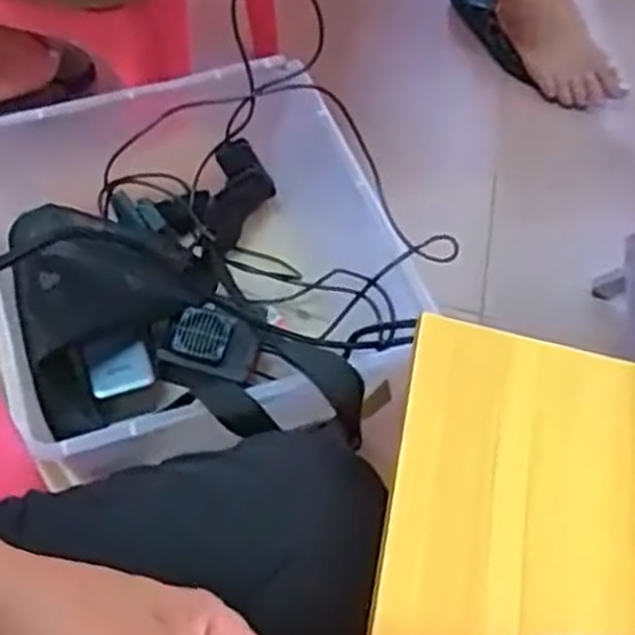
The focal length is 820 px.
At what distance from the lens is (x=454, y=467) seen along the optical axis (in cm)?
41.0

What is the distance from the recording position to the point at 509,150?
1326mm

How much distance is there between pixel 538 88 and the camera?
1.21 meters

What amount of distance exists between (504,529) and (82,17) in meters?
0.67

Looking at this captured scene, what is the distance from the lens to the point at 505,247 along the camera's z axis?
140.9cm

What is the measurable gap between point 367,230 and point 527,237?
54.6 centimetres

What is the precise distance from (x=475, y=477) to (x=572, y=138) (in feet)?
3.10

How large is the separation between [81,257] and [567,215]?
88.1cm

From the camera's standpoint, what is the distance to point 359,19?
1544 mm

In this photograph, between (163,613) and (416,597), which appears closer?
(163,613)

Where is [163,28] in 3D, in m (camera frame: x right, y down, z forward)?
(-0.167, -0.311, 0.846)

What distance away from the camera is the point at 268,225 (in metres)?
0.79

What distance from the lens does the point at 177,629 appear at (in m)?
0.28

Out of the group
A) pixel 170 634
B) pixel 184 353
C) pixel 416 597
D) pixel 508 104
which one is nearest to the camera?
pixel 170 634

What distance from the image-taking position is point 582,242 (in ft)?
4.30

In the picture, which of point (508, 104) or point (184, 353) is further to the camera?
point (508, 104)

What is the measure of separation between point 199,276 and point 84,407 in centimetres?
13.9

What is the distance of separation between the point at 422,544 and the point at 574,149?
979 millimetres

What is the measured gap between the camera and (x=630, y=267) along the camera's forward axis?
100.2 cm

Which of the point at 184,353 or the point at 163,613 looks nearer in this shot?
the point at 163,613

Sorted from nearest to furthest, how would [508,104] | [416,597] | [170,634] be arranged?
[170,634] < [416,597] < [508,104]

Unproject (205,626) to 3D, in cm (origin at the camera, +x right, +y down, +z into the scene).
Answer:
(-3.9, 10.5, 28.2)

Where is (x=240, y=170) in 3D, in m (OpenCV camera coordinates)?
(-0.073, -0.136, 0.741)
